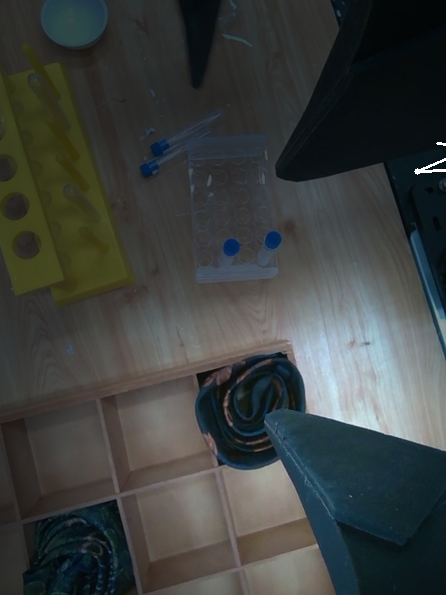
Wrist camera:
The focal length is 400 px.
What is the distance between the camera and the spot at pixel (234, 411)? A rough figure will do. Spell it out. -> Thirteen inches
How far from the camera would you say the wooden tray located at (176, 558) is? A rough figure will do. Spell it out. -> Fifteen inches
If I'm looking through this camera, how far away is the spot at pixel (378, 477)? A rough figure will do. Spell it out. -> Four inches
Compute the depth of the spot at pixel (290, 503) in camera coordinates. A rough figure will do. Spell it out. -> Fifteen inches
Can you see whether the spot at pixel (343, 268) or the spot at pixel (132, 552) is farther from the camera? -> The spot at pixel (343, 268)
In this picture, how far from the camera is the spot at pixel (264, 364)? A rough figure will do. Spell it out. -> Thirteen inches
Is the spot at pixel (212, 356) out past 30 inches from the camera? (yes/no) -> No
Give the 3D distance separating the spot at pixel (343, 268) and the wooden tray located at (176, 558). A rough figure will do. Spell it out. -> Thirteen inches
